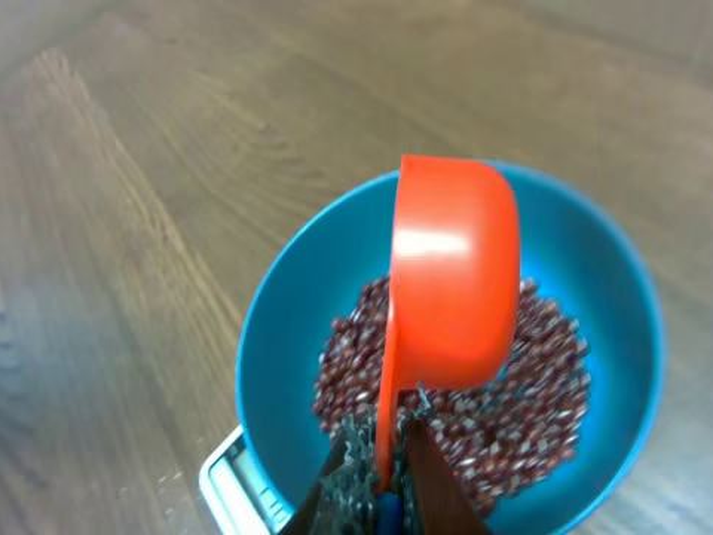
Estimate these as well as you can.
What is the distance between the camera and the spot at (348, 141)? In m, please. 0.42
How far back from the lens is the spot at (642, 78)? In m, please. 0.35
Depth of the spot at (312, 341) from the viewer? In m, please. 0.25
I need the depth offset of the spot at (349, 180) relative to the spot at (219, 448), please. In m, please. 0.10
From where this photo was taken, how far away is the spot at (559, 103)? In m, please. 0.36
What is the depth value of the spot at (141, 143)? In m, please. 0.53
